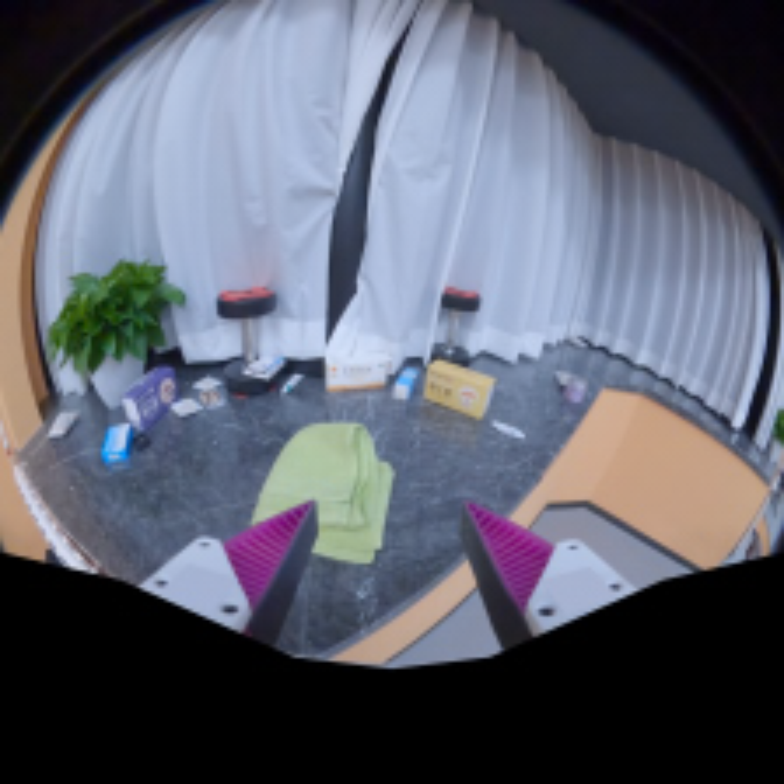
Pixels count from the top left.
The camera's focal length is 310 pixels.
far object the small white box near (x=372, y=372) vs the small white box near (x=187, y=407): small white box near (x=372, y=372)
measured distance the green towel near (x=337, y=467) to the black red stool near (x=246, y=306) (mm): 454
